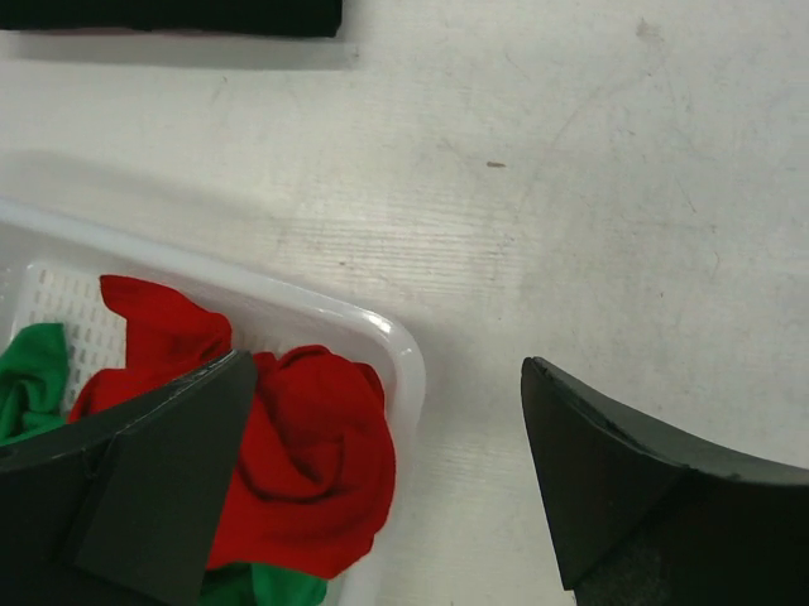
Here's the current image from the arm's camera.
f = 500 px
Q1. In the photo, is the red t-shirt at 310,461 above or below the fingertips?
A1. below

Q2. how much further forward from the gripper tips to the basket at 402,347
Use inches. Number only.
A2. 2.3

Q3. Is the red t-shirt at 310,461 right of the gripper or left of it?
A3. left

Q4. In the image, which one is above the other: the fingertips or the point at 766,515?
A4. the fingertips

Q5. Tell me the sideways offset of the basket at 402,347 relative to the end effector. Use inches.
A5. 0.2 to the right

